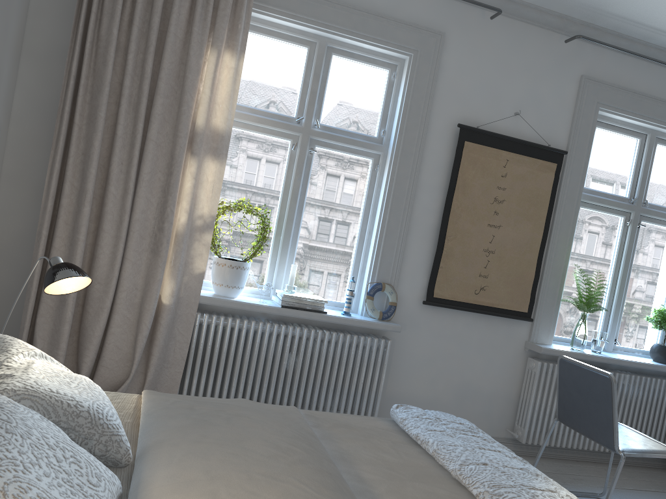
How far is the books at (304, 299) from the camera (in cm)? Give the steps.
Endpoints: (276, 294), (326, 302)
Actual size: about 29.6 cm
Size in the image = sqrt((326 - 276)^2 + (302 - 294)^2) = 51 px
Focal length: about 580 px
Distance = focal length * actual size / size in the image = 580 * 29.6 / 51 = 336.6 cm
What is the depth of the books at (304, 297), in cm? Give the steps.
Endpoints: (276, 293), (327, 301)
Actual size: about 30.3 cm
Size in the image = sqrt((327 - 276)^2 + (301 - 293)^2) = 52 px
Distance = focal length * actual size / size in the image = 580 * 30.3 / 52 = 338.0 cm
